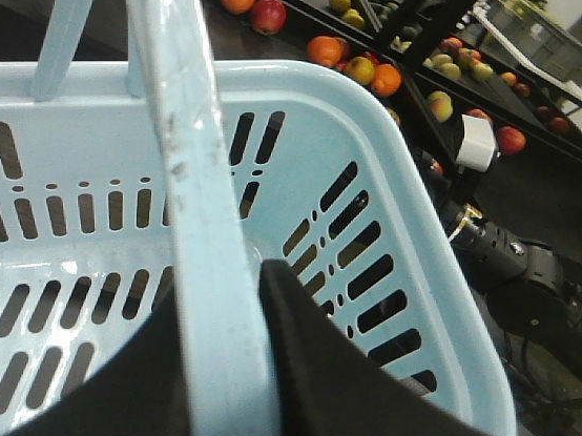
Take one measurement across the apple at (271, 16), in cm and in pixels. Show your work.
Real size ≈ 9.7 cm
Edges: (250, 16), (286, 16)
Apparent size = 286 − 250 = 36 px
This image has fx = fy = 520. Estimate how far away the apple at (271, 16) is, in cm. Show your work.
Distance = focal length × real size / apparent size = 520 × 9.7 / 36 = 140.1 cm
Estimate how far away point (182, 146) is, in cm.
9.4
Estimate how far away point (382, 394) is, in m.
0.068
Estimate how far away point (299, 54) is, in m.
1.453
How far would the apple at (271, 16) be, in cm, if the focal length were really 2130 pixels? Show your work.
Distance = focal length × real size / apparent size = 2130 × 9.7 / 36 = 573.9 cm
